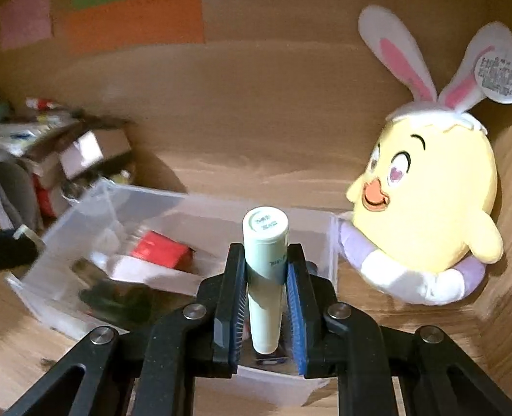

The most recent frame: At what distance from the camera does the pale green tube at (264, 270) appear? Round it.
It's 11 cm away.
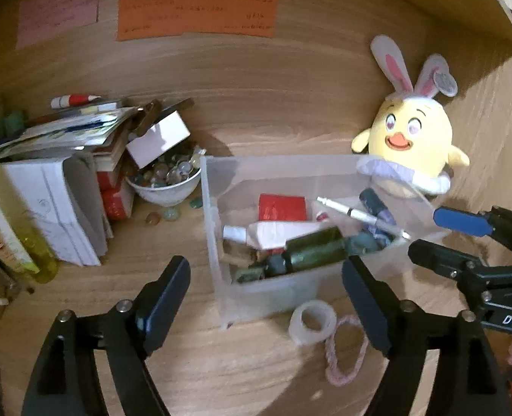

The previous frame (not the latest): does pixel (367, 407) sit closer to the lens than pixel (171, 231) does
Yes
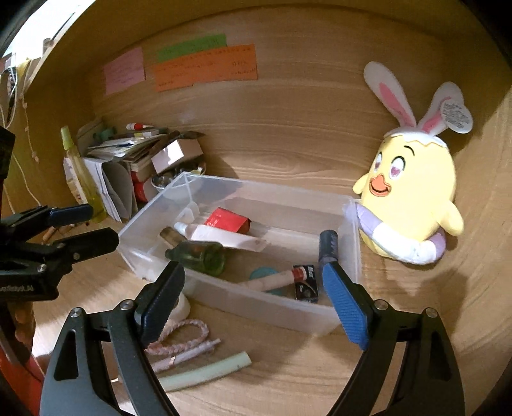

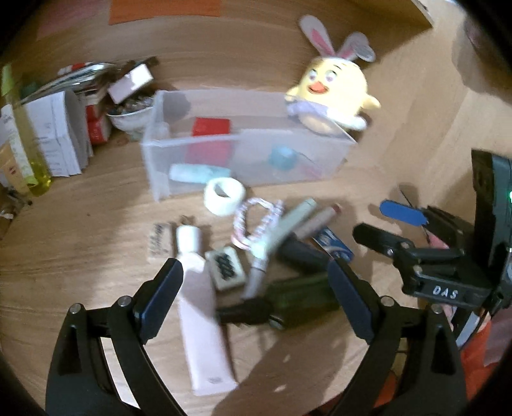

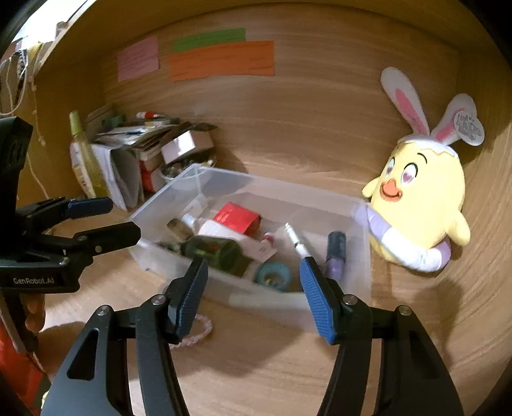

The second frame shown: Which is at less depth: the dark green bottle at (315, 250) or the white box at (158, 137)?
the dark green bottle
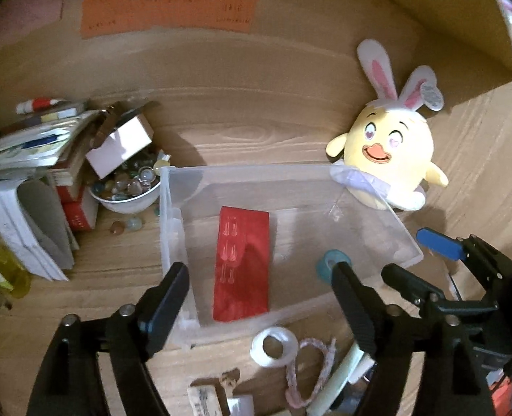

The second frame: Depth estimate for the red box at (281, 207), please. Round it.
Roughly 27 cm.
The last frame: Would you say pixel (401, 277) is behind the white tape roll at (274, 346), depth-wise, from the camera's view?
No
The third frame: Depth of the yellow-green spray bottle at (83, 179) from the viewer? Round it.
It's about 28 cm away.
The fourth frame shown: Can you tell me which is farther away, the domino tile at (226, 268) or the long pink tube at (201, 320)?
The domino tile lies farther out.
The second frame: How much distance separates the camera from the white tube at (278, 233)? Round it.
It's roughly 24 cm from the lens.
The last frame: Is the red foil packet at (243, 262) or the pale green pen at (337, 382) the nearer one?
The pale green pen is closest.
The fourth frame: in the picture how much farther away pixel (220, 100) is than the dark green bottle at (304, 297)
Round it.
by 16 cm
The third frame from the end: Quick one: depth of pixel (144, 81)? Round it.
It's 23 cm away.
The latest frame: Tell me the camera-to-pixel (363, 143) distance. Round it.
30 cm from the camera.
